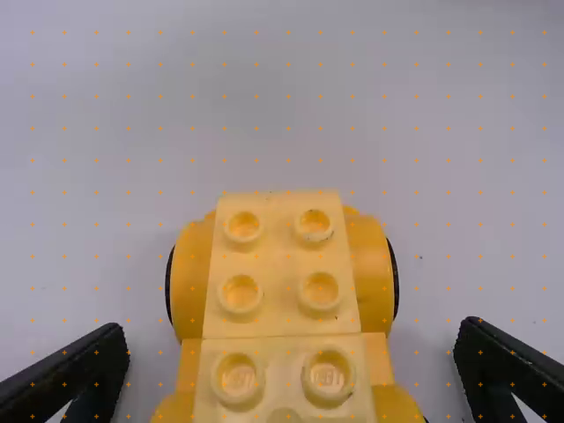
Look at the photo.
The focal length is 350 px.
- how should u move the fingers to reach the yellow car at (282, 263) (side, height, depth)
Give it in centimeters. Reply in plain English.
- 0.2 centimeters left, 3.0 centimeters up and 0.7 centimeters back from the fingertips.
